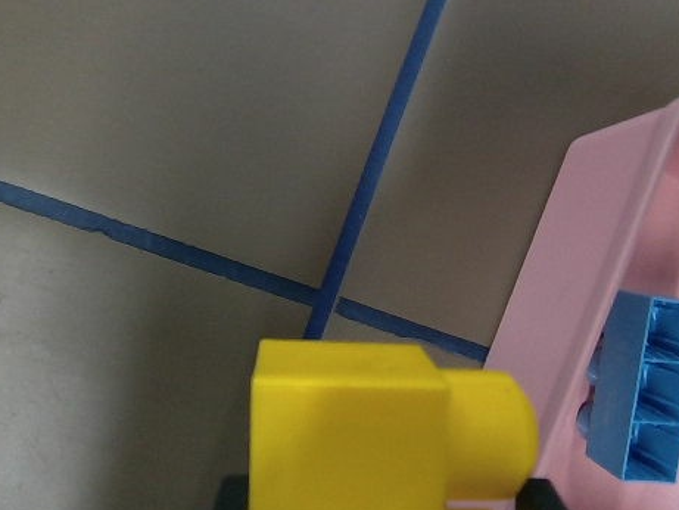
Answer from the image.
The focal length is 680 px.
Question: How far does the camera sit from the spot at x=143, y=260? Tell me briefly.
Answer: The scene depth at the spot at x=143, y=260 is 349 millimeters.

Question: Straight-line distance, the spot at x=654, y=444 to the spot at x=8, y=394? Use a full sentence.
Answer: In the real scene, the spot at x=654, y=444 and the spot at x=8, y=394 are separated by 334 millimeters, point to point.

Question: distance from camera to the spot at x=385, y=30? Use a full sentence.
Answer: Seen from the camera, the spot at x=385, y=30 lies at a depth of 364 millimeters.

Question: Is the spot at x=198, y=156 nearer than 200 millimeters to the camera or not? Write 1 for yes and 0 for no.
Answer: 0

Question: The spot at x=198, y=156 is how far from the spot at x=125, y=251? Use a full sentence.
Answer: The 3D distance between the spot at x=125, y=251 and the spot at x=198, y=156 comes to 60 millimeters.

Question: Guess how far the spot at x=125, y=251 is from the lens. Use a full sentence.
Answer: The spot at x=125, y=251 appears at a camera distance of 348 millimeters.

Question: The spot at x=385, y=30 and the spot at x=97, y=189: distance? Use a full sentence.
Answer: The actual distance between the spot at x=385, y=30 and the spot at x=97, y=189 is close to 170 millimeters.

